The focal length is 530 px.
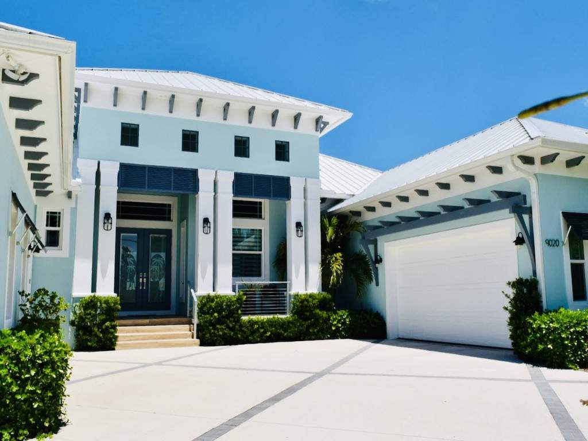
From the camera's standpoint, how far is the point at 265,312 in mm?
15273

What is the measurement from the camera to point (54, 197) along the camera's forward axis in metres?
13.0

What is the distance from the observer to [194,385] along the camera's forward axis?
7.79 meters

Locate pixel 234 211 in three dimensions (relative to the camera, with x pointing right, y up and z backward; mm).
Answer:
(-1852, 277, -16672)

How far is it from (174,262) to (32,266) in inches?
196

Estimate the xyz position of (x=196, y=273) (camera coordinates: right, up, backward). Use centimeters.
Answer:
(-263, -143, -1437)

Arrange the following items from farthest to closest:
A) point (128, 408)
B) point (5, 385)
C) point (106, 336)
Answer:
1. point (106, 336)
2. point (128, 408)
3. point (5, 385)

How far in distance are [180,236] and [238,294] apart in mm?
3875

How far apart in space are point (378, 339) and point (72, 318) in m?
7.76

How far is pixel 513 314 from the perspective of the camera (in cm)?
988

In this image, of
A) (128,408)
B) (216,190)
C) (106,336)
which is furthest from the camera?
(216,190)

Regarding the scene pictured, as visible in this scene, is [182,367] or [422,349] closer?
[182,367]

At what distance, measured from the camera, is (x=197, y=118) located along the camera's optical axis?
48.5ft

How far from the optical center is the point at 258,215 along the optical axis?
55.5 feet

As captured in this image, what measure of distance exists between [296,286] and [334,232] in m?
1.99

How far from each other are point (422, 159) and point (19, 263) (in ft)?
37.1

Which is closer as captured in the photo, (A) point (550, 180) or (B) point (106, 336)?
(A) point (550, 180)

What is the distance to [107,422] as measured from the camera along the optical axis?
18.4ft

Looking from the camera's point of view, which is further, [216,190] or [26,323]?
[216,190]

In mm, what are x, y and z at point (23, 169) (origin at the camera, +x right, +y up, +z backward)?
(-4447, 837, -8805)

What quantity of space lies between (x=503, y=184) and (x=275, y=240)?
780cm

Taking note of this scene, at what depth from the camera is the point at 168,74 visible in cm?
1673

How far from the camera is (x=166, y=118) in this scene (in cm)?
1448
